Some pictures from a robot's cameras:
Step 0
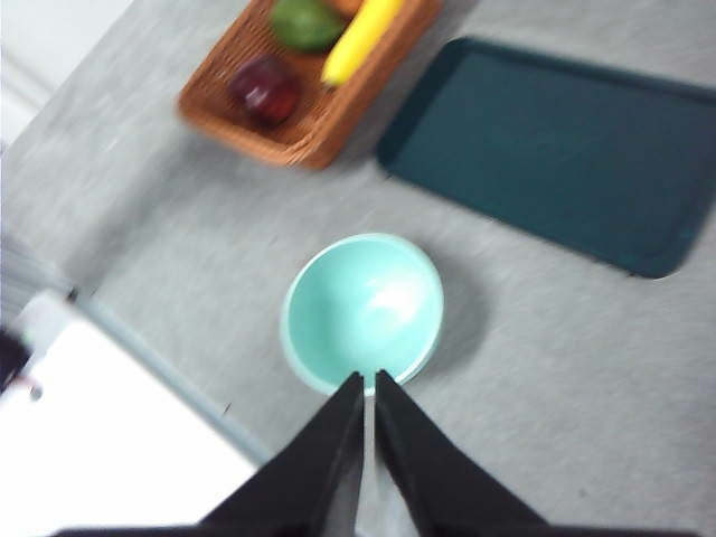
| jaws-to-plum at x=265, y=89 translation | Left 98 millimeters, up 56 millimeters, forward 416 millimeters |
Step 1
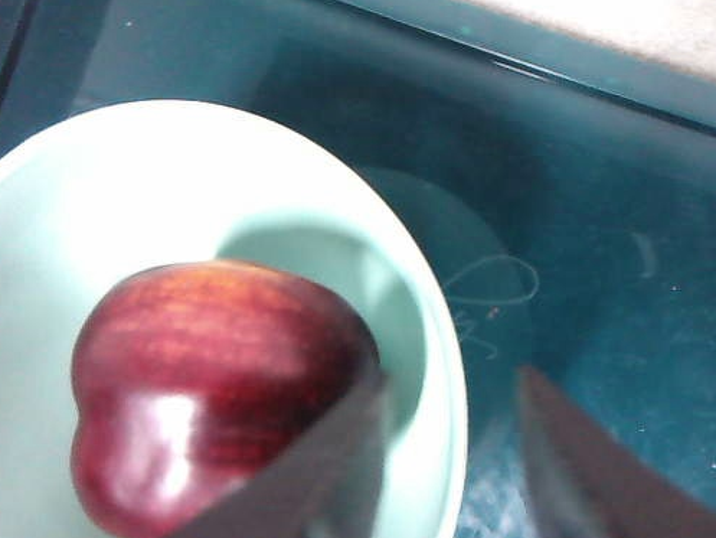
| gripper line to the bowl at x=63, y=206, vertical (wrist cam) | Up 28 millimeters |
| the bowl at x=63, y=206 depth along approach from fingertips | 27 millimeters |
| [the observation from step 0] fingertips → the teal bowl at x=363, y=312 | 288 millimeters |
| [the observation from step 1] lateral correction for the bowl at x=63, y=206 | Left 83 millimeters |
